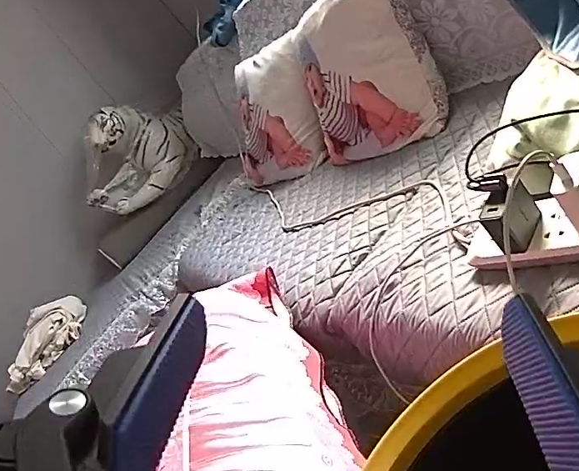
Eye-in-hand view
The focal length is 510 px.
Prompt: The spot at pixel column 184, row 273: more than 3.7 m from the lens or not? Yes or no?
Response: no

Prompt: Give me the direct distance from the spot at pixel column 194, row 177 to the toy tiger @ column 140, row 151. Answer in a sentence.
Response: distance from the spot at pixel column 194, row 177 to the toy tiger @ column 140, row 151 is roughly 0.30 m

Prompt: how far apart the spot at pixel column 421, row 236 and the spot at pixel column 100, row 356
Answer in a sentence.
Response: Going straight from the spot at pixel column 421, row 236 to the spot at pixel column 100, row 356 covers 1.28 m.

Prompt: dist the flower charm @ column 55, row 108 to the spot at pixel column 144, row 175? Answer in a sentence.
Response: I can't tell, because I don't see any flower charm.

